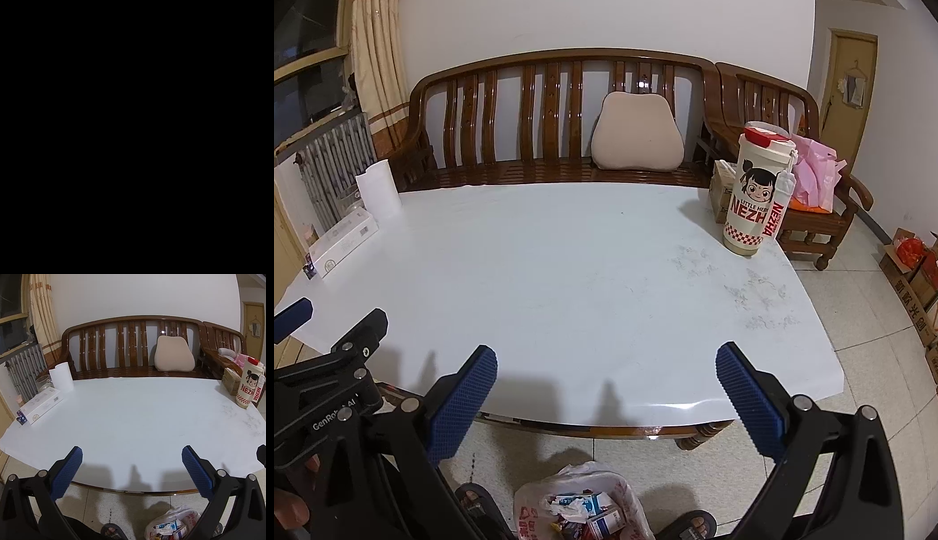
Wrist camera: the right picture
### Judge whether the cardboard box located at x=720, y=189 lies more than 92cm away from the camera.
Nope.

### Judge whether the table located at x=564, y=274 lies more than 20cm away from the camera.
Yep.

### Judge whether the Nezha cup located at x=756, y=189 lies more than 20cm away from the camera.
Yep.

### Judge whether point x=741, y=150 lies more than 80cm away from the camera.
Nope.

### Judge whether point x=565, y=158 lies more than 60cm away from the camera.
Yep.

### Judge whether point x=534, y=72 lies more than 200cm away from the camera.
Nope.

